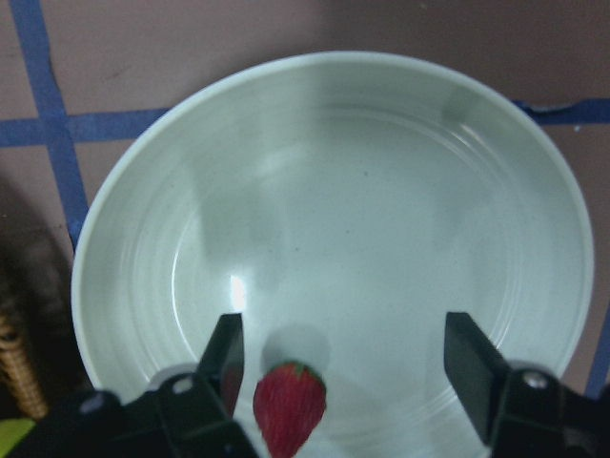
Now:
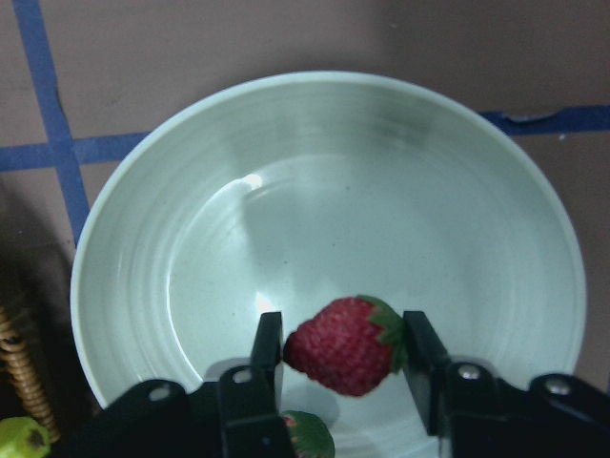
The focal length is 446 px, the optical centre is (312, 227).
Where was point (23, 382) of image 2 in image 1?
[19, 381]
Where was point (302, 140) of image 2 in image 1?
[322, 123]
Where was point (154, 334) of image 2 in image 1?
[156, 324]
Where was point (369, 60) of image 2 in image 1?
[392, 41]
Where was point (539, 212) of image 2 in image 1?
[556, 202]
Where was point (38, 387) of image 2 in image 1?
[35, 386]
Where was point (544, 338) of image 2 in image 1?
[548, 322]
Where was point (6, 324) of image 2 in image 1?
[1, 320]
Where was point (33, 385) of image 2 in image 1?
[30, 383]
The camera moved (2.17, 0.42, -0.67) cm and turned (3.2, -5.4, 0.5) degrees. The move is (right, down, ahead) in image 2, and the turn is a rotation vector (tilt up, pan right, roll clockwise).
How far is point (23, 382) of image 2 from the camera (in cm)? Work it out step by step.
Same point in image 1: (19, 381)
Lens distortion: small
Corrected for the turn = (19, 381) rotated by (-3.2, 5.4, -0.5) degrees = (72, 402)
Disparity in x = 72 - 23 = 49 px
Pixels from centre = 72 - 312 = -240 px
Depth = (focal length * move right - pixels from centre * move ahead) / disparity = (446 * 2.17 - (-240) * (-0.67)) / 49 = (967.82 - 160.8) / 49 = 807.02 / 49 = 16.5 cm
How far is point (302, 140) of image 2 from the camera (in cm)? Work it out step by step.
Same point in image 1: (322, 123)
Lens distortion: small
Corrected for the turn = (322, 123) rotated by (-3.2, 5.4, -0.5) degrees = (363, 148)
Disparity in x = 363 - 302 = 61 px
Pixels from centre = 363 - 312 = 51 px
Depth = (focal length * move right - pixels from centre * move ahead) / disparity = (446 * 2.17 - 51 * (-0.67)) / 61 = (967.82 - (-34.17)) / 61 = 1001.99 / 61 = 16.4 cm
